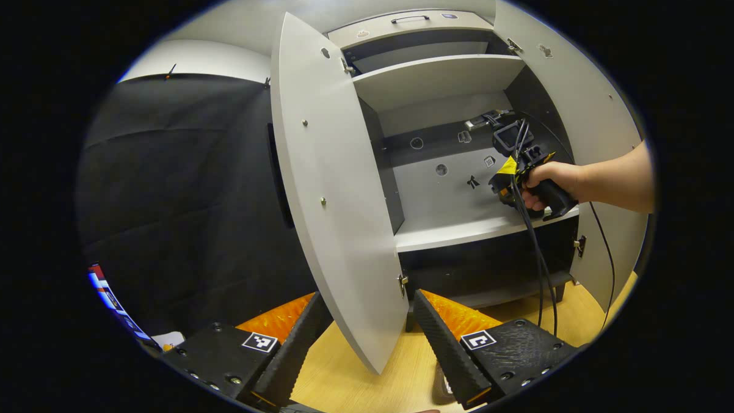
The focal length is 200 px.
The shoe cabinet seen at <435, 78> or the point at <389, 147>: which one is farther away from the camera?
[A] the shoe cabinet seen at <435, 78>
[B] the point at <389, 147>
Answer: B
Estimate depth: the point at <342, 291>.
[A] 20.4 centimetres
[B] 33.8 centimetres
Answer: A
What's the range from the camera to the point at <370, 323>?
[A] 24.7 centimetres
[B] 51.9 centimetres
Answer: A
Quick one: depth of the point at <386, 285>?
[A] 33.2 centimetres
[B] 113.8 centimetres
[C] 17.9 centimetres
[D] 61.5 centimetres
Answer: A
